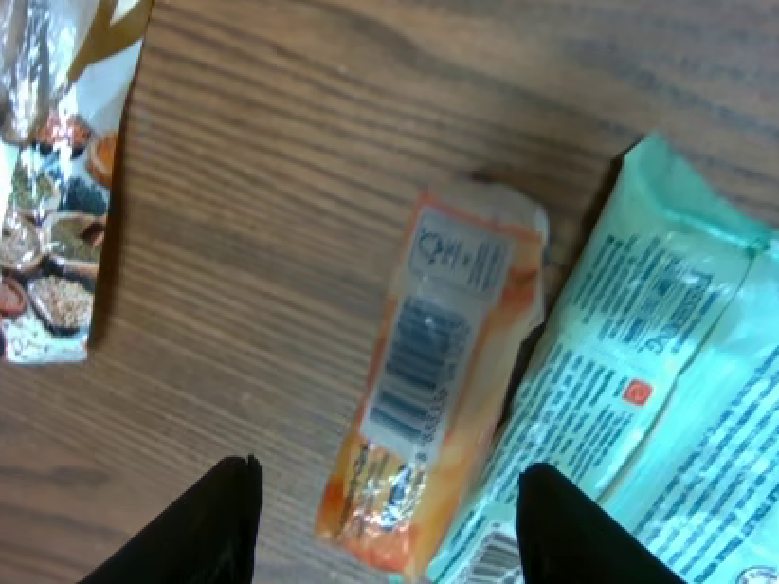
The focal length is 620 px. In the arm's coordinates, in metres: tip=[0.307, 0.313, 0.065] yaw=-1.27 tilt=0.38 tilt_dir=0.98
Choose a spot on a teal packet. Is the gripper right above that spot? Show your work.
Teal packet: pixel (745, 391)
Going straight down, the gripper lands at: (416, 445)
Gap right in the image ~ 0.063 m
Gap up in the image ~ 0.006 m
Image right, in the arm's axes = (cos(yaw), sin(yaw)) = (cos(-1.27), sin(-1.27)) = (0.296, -0.955)
Image up, in the arm's axes = (-sin(yaw), cos(yaw)) = (0.955, 0.296)
Move = gap right * image right + gap up * image up = 0.063 * (0.296, -0.955) + 0.006 * (0.955, 0.296) = (0.024, -0.058) m
New position = tip + move = (0.307, 0.313) + (0.024, -0.058) = (0.331, 0.255) m
Length of the move = sqrt(0.024**2 + (-0.058)**2) = 0.063 m
Lined up (within 0.02 m)? 0.063 >= 0.02, so no
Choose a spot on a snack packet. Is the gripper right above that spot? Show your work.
Snack packet: pixel (463, 300)
Going straight down, the gripper lands at: (416, 445)
Gap right in the image ~ 0.008 m
Gap up in the image ~ 0.027 m
Image right, in the arm's axes = (cos(yaw), sin(yaw)) = (cos(-1.27), sin(-1.27)) = (0.296, -0.955)
Image up, in the arm's axes = (-sin(yaw), cos(yaw)) = (0.955, 0.296)
Move = gap right * image right + gap up * image up = 0.008 * (0.296, -0.955) + 0.027 * (0.955, 0.296) = (0.028, 0.000) m
New position = tip + move = (0.307, 0.313) + (0.028, 0.000) = (0.335, 0.313) m
Length of the move = sqrt(0.028**2 + 0.000**2) = 0.028 m
Lined up (within 0.02 m)? 0.028 >= 0.02, so no
